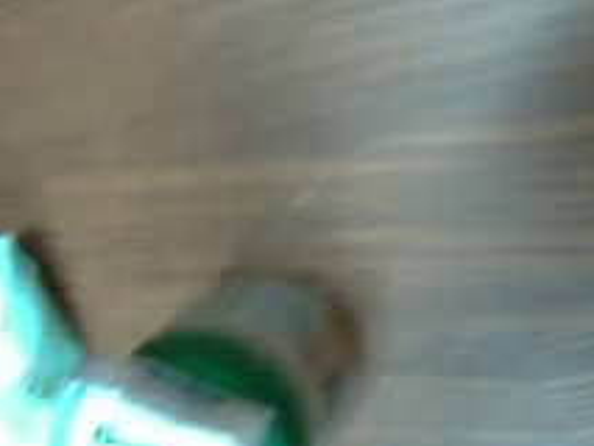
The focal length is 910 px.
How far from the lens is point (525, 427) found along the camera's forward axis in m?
0.317

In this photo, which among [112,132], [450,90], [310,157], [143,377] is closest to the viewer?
[143,377]

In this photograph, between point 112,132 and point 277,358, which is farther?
point 112,132

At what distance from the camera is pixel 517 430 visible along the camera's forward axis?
1.044 feet

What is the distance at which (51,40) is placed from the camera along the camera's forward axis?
0.336 meters

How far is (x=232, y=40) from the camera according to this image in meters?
0.314

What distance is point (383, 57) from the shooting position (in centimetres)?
29.9

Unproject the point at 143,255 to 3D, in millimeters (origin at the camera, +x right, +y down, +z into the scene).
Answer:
(-56, 12, 347)

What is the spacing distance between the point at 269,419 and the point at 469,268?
0.323ft

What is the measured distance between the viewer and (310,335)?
0.295m

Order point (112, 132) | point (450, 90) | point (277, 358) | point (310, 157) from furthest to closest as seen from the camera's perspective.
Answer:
point (112, 132), point (310, 157), point (450, 90), point (277, 358)

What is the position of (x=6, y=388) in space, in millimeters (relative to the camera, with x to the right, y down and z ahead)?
(-106, 61, 343)

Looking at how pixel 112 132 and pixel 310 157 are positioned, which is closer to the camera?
pixel 310 157

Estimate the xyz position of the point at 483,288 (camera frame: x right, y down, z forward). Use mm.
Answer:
(65, 23, 308)

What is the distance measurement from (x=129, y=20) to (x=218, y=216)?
7.4 cm

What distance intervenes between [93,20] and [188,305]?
0.108 m

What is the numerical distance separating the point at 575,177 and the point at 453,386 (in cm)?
8.8

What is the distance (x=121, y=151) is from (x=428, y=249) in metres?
0.118

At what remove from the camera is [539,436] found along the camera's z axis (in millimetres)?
316

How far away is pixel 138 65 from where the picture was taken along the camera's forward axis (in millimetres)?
328

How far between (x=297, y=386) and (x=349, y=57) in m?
0.110

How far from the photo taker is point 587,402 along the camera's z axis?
12.09 inches

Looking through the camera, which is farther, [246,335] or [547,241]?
[547,241]
